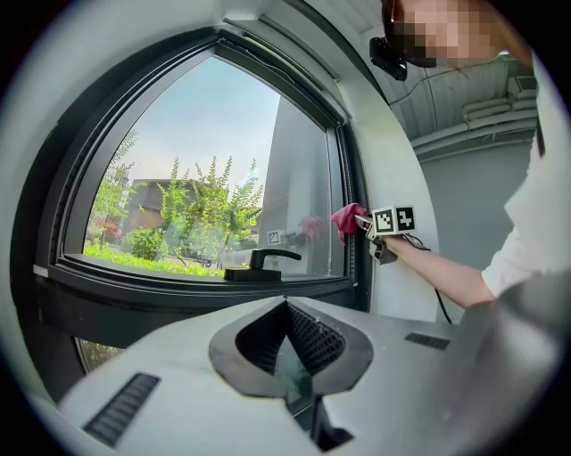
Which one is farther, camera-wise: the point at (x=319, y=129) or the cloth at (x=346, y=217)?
the point at (x=319, y=129)
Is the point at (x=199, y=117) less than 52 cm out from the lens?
yep
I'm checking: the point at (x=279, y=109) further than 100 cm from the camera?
nope
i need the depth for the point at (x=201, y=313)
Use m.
0.145 m
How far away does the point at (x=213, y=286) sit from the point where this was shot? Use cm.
17.4 cm
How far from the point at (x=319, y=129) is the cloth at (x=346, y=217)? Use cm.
56.6 cm
